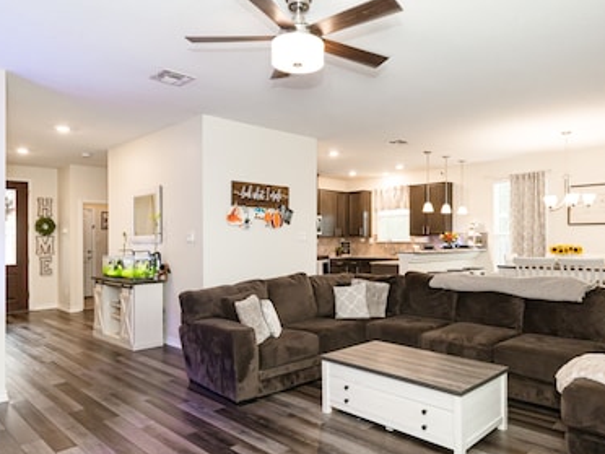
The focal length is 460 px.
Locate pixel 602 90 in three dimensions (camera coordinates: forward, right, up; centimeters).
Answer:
(430, 281, 127)

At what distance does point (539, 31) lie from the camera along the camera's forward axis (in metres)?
3.09

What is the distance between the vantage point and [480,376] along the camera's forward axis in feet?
9.43

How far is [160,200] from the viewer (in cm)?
581

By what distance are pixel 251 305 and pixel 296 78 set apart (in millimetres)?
1974

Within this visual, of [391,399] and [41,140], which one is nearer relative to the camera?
[391,399]

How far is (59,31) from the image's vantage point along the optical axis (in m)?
3.12

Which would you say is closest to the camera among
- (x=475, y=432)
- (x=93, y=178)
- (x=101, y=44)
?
(x=475, y=432)

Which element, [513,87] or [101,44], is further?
[513,87]

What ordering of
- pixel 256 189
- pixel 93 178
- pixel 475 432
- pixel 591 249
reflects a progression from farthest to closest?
pixel 93 178 → pixel 591 249 → pixel 256 189 → pixel 475 432

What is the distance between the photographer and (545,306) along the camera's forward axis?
393 cm

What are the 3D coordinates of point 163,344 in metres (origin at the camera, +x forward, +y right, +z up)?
(5.73, -1.71, -1.45)

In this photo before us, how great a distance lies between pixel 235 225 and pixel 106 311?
2132 mm

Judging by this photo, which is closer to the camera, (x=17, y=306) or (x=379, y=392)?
(x=379, y=392)

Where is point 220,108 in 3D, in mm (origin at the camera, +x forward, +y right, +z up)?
(4891, -845, 1224)

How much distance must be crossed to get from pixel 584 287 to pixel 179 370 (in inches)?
150

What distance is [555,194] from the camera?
7305 mm

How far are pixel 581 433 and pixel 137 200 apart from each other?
5.59 metres

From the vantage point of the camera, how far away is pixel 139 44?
10.9 feet

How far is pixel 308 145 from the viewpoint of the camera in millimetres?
6345

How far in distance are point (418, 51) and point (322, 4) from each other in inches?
39.1

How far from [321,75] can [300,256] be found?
9.13ft

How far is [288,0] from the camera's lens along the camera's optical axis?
2542 millimetres
